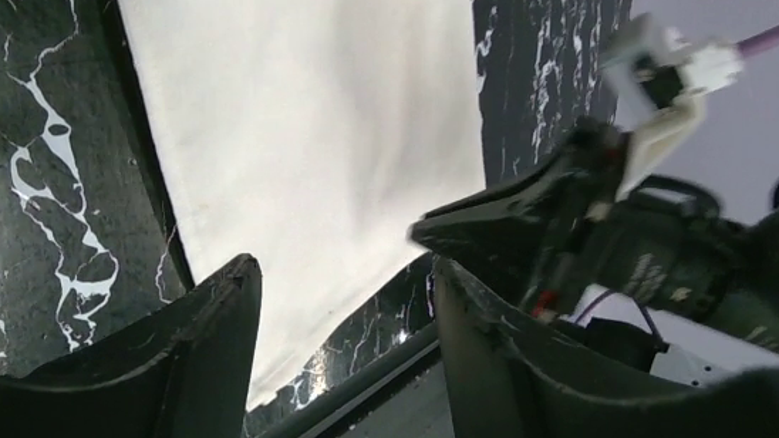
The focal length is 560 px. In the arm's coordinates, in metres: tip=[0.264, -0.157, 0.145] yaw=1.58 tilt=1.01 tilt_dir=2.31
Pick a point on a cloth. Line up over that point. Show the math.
Cloth: pixel (300, 39)
Where the gripper would land: (108, 184)
Offset right in the image ~ 0.108 m
Offset up in the image ~ 0.060 m
Image right, in the arm's axes = (cos(yaw), sin(yaw)) = (cos(1.58), sin(1.58)) = (-0.009, 1.000)
Image up, in the arm's axes = (-sin(yaw), cos(yaw)) = (-1.000, -0.009)
Move = offset right * image right + offset up * image up = 0.108 * (-0.009, 1.000) + 0.060 * (-1.000, -0.009) = (-0.061, 0.107) m
Goal = tip + move = (0.264, -0.157) + (-0.061, 0.107) = (0.203, -0.050) m
Distance to move = sqrt((-0.061)**2 + 0.107**2) = 0.123 m
Lined up before the move (within 0.02 m)? 0.123 >= 0.02, so no
